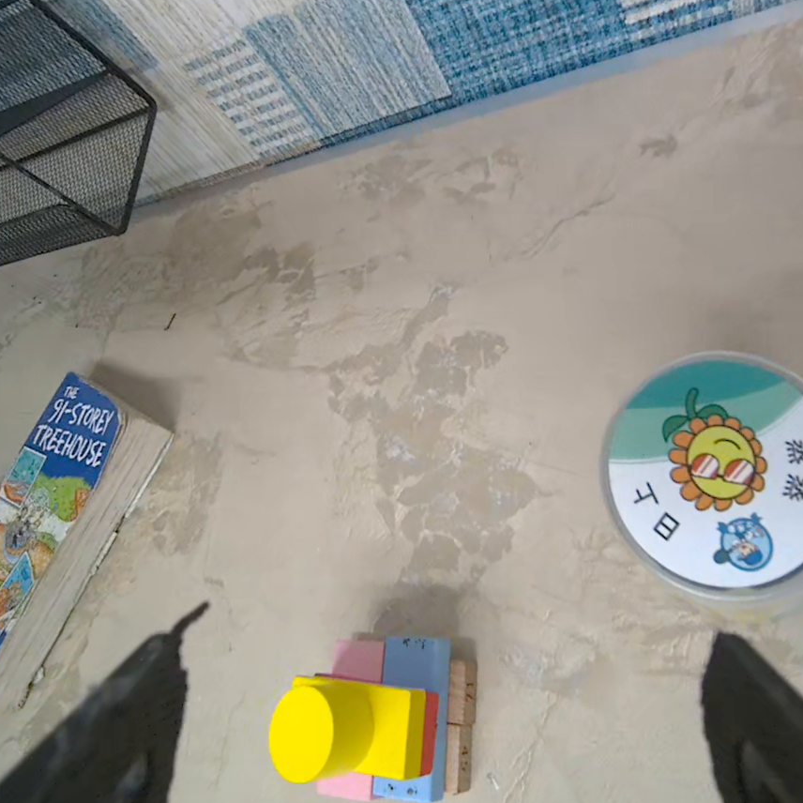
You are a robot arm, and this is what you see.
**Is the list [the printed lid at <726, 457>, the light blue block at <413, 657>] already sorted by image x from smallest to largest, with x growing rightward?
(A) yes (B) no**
(B) no

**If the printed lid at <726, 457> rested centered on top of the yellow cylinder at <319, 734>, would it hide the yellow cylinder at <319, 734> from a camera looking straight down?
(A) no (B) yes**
(B) yes

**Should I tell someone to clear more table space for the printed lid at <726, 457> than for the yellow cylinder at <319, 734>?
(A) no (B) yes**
(B) yes

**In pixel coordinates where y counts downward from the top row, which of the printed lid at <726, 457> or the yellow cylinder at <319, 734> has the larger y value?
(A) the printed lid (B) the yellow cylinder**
(B) the yellow cylinder

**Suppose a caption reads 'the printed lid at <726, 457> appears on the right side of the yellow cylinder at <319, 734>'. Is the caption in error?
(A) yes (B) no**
(B) no

